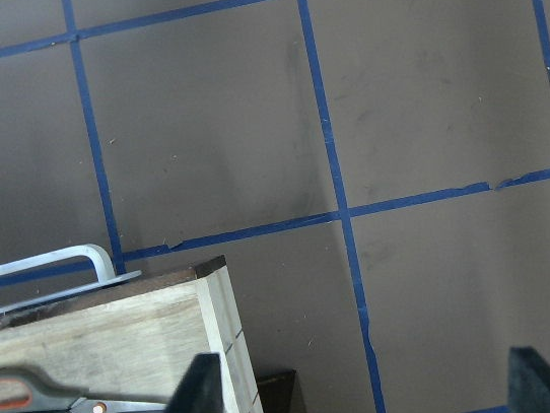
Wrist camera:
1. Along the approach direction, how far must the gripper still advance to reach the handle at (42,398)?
The remaining forward travel before the fingers are even with the handle at (42,398) is 19.5 centimeters.
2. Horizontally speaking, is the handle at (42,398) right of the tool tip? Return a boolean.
False
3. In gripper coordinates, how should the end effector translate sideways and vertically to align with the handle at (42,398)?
The alignment correction needed for the handle at (42,398) in the gripper's own frame is 23.9 centimeters to the left and 12.8 centimeters down.
